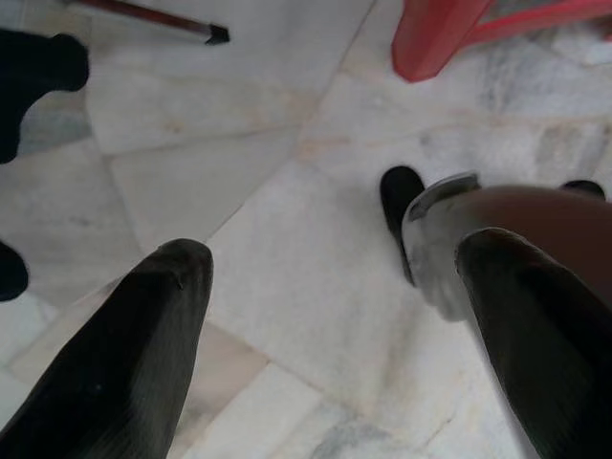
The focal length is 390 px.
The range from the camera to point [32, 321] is 687 millimeters.
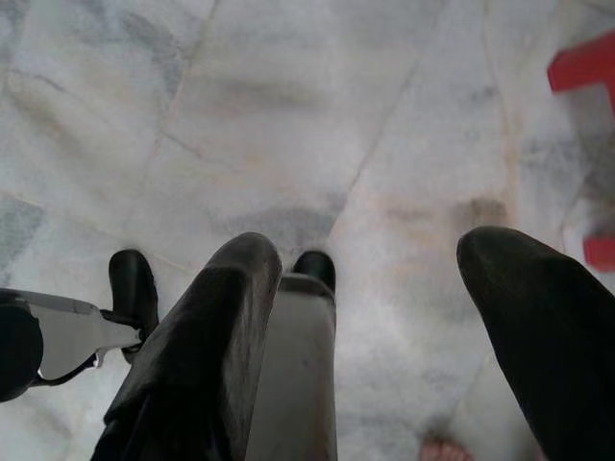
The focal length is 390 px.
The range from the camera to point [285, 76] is 610 millimeters.
